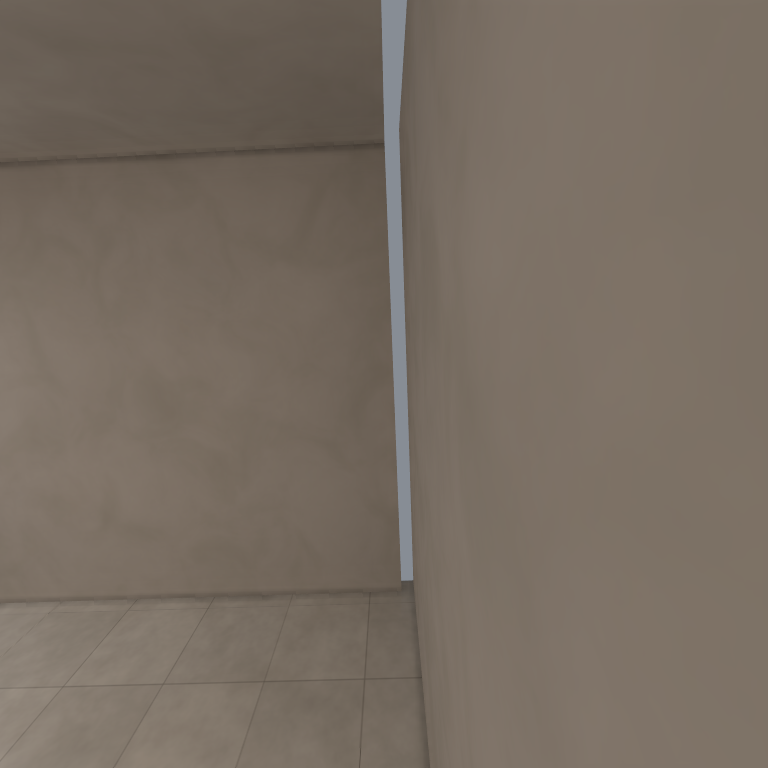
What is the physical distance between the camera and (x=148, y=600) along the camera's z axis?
100.83 inches

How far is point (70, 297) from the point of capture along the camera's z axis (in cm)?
220.5

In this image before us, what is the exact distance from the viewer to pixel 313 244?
2.137 metres

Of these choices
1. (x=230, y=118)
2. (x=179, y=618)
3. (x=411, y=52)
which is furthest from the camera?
(x=179, y=618)

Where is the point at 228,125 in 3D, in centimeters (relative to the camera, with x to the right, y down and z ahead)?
(-68.9, -114.5, 177.1)

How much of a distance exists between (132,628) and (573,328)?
119.01 inches

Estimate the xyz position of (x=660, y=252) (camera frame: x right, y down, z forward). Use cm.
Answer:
(9.4, -4.5, 13.6)

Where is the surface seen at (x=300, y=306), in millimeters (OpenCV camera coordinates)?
(-460, -427, 2202)

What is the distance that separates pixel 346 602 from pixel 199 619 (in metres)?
0.874

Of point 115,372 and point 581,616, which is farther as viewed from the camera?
point 115,372

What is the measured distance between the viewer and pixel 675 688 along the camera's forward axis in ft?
0.450

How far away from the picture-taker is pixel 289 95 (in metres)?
1.543

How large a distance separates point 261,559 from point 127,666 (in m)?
0.802

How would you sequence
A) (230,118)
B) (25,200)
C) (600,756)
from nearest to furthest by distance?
1. (600,756)
2. (230,118)
3. (25,200)

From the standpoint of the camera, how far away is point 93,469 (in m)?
2.404

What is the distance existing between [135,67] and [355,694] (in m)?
2.665

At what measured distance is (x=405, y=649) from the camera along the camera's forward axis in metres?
2.117

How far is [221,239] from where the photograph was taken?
7.012ft

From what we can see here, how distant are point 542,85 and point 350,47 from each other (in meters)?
1.391

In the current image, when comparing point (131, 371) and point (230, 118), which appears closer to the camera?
point (230, 118)

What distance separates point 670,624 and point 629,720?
6.3 centimetres

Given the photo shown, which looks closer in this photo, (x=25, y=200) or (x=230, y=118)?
(x=230, y=118)

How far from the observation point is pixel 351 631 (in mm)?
2249
